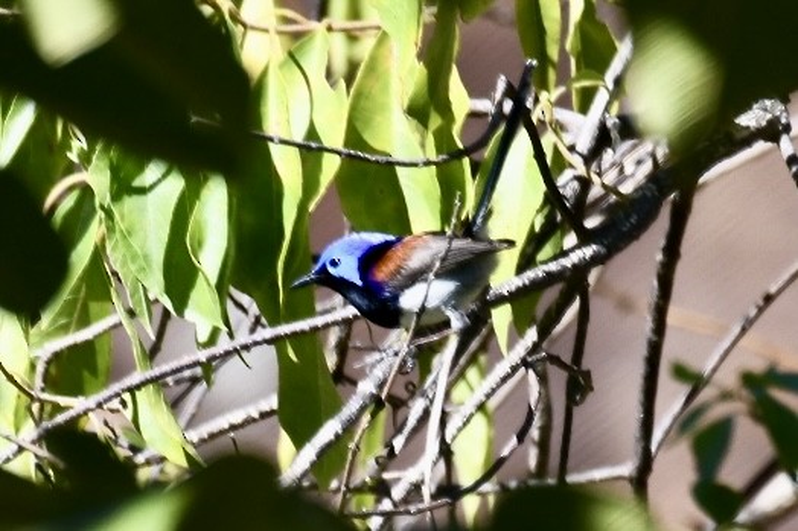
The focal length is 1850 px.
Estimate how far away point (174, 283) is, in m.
0.392
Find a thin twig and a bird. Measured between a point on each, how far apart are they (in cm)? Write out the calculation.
Thin twig: at (660, 335), depth ≈ 43.1 cm
Bird: at (413, 257), depth ≈ 52.6 cm
Gap across the image ≈ 6.0 cm
Depth gap = 52.6 - 43.1 = 9.5 cm
Straight-line distance = √(gap across the image² + depth gap²) = √(6.0² + 9.5²) = 11.2 cm
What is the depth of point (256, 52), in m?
0.428
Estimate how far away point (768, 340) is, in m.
0.570
